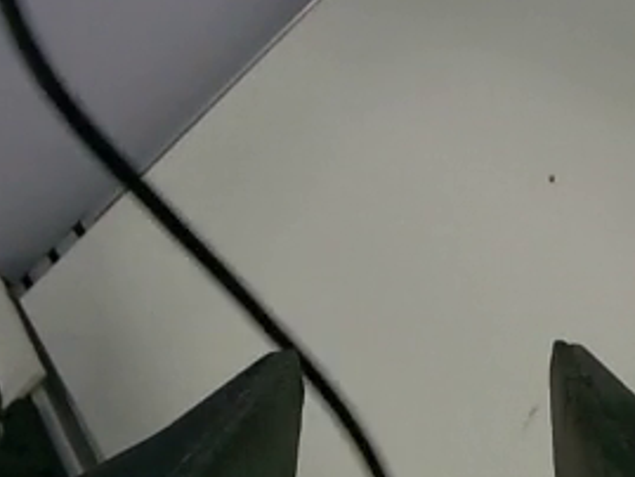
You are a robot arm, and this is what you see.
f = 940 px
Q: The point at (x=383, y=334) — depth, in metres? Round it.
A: That's 0.51 metres.
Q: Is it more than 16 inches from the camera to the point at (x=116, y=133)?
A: yes
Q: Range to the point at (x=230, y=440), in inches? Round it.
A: It's about 4 inches away.
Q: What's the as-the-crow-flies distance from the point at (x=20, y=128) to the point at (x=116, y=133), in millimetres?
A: Best guess: 77 millimetres.
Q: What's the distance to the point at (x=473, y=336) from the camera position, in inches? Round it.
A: Maybe 19 inches.
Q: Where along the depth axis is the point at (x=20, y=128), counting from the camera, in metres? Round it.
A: Its depth is about 0.79 metres.
